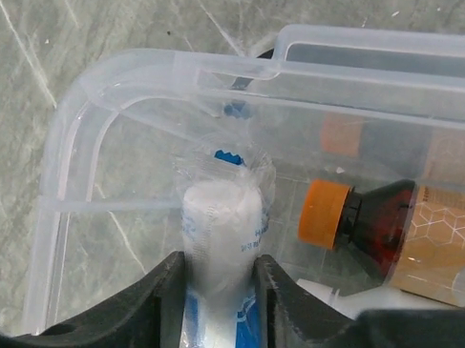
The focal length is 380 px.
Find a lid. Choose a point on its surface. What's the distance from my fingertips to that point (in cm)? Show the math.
Where the fingertips would meet: at (227, 260), depth ≈ 14.9 cm
Lid: at (325, 201), depth ≈ 15.9 cm
Forward = object depth − fingertip depth = 15.9 − 14.9 = 1.0 cm
Right of the fingertips ≈ 4.1 cm
Down from the fingertips ≈ -2.4 cm
Straight-line distance = √(forward² + right² + down²) = √(1.0² + 4.1² + (-2.4)²) = 4.9 cm
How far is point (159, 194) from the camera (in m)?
0.220
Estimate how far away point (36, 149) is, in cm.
24.9
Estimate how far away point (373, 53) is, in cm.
17.9
